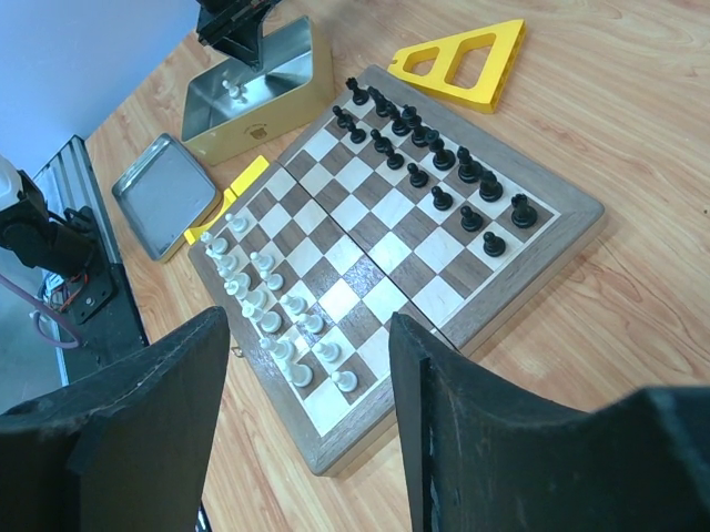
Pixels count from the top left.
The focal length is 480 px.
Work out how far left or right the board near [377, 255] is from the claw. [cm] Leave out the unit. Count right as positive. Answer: 4.9
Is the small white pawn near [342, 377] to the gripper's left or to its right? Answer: right
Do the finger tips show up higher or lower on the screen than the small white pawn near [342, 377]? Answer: higher
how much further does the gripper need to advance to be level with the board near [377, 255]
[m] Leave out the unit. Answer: 0.182
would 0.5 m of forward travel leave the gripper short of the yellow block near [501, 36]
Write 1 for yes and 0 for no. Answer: 0
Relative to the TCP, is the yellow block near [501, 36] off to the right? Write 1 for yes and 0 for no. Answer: 1
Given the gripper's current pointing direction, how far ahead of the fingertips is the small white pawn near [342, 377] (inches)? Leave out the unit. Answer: 3.4
